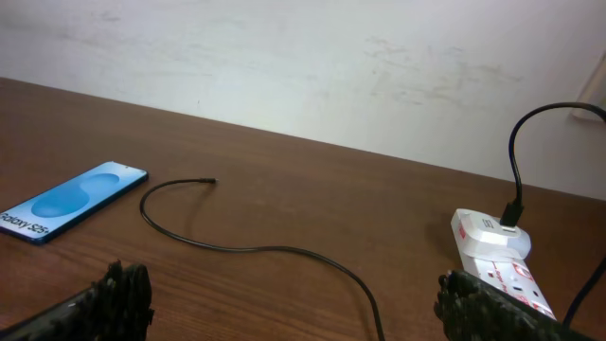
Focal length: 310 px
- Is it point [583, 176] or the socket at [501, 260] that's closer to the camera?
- The socket at [501, 260].
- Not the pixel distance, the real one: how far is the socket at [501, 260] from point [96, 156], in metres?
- About 0.569 m.
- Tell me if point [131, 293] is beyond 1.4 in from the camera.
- Yes.
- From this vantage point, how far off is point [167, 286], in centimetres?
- About 28.7 cm.
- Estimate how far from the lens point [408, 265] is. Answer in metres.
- About 0.354 m.
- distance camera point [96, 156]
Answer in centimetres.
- About 47.6 cm.
